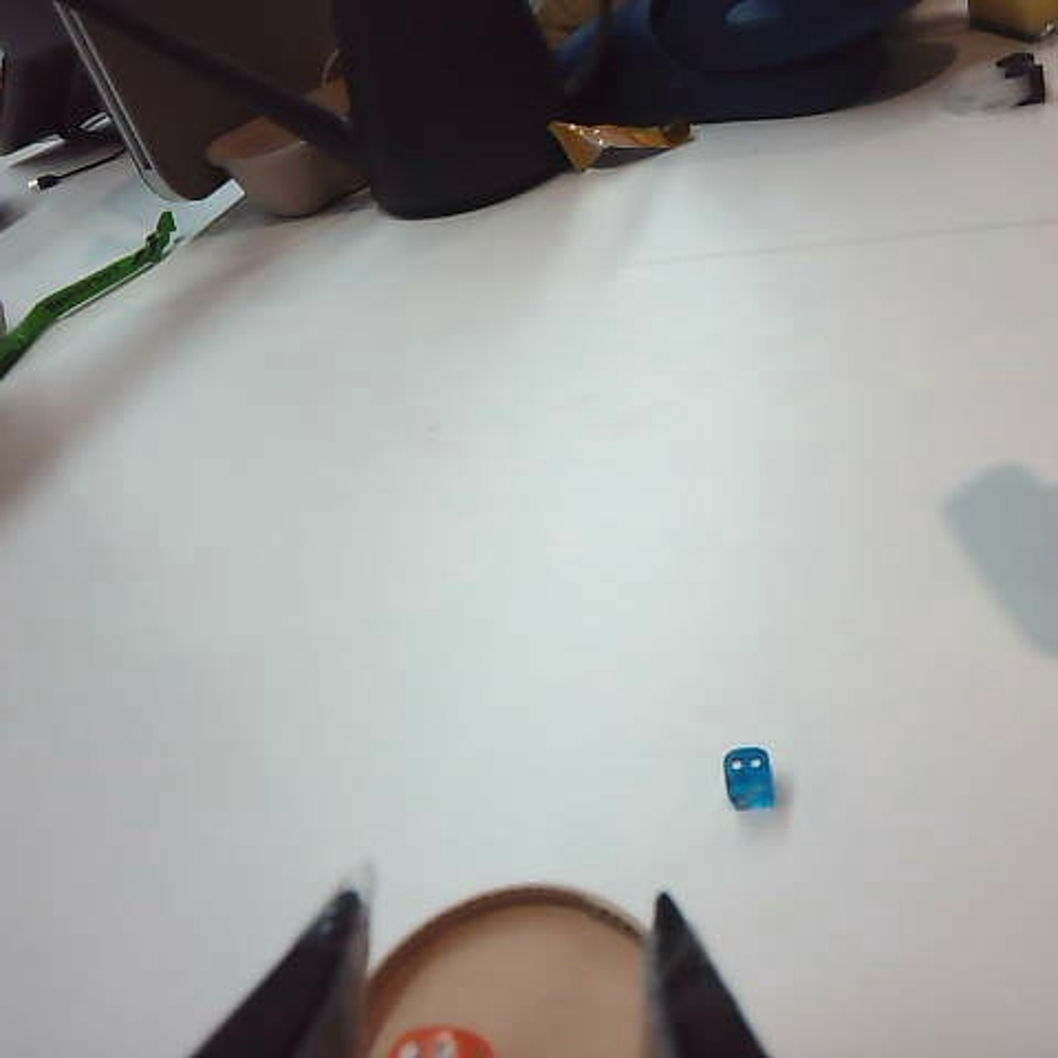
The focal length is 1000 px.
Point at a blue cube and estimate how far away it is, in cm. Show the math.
Pixel: (750, 787)
Endpoints: (746, 747), (752, 808)
Apparent span = sqrt((752 - 746)^2 + (808 - 747)^2) = 61 px
Actual span: about 1.6 cm
Depth = focal length * actual span / apparent span = 1000 * 1.6 / 61 = 26.2 cm
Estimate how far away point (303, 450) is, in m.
0.46
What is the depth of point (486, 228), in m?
0.61
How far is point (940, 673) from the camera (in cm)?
28.0
